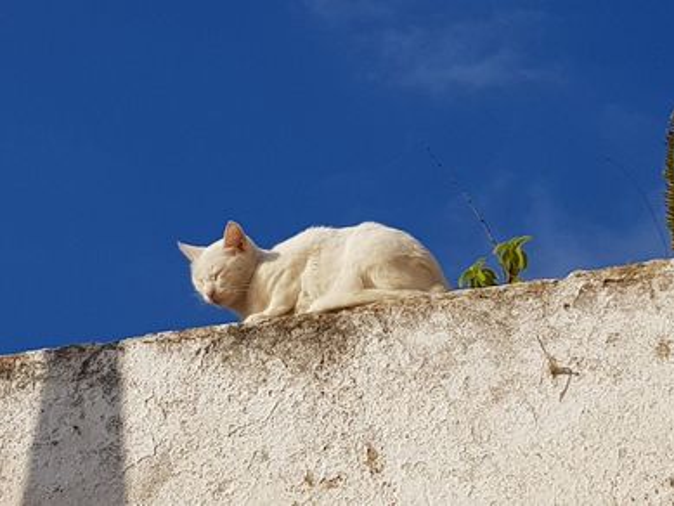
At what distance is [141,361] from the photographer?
3593mm

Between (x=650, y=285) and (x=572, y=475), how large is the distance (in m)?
0.49

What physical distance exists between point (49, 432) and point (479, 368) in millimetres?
1065

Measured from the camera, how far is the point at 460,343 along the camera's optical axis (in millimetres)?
3389

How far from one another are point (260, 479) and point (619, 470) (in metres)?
0.82

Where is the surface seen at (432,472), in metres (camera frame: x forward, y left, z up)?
(3.25, -0.21, -0.49)

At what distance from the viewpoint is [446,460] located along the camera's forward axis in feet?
10.7

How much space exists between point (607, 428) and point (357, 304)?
30.1 inches

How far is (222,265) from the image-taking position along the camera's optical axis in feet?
15.1

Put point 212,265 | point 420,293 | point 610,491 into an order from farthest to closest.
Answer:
point 212,265 > point 420,293 > point 610,491

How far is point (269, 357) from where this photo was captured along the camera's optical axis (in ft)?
11.5

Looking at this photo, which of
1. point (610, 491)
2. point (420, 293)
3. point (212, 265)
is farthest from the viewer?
point (212, 265)

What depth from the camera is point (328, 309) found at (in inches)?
143

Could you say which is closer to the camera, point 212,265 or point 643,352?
point 643,352

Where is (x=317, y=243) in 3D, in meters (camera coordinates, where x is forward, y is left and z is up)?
(4.38, 0.06, 0.03)

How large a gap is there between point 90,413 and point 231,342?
382mm

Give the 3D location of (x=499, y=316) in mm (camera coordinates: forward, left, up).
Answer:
(3399, -381, -148)

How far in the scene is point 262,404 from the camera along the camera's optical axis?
11.3 feet

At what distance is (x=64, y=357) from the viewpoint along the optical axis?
366 centimetres

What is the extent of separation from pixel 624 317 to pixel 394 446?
1.97 feet

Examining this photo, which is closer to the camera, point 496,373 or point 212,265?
point 496,373

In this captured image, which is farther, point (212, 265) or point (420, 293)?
point (212, 265)

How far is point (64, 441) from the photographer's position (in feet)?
11.6
